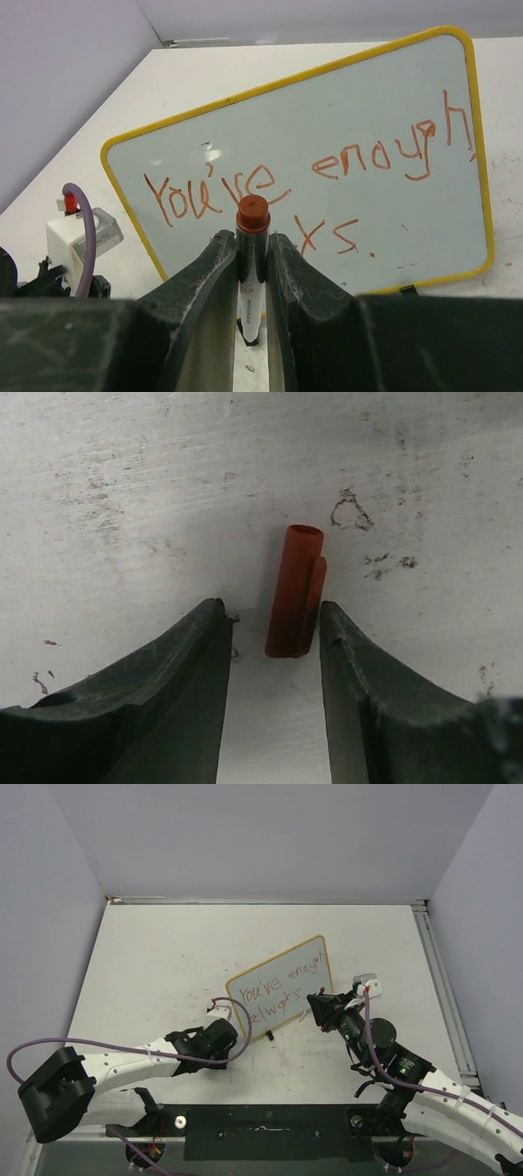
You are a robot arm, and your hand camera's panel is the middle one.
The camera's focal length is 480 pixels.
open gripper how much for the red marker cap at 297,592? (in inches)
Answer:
0.5 inches.
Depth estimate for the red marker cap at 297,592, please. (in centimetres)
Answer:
14.3 centimetres.
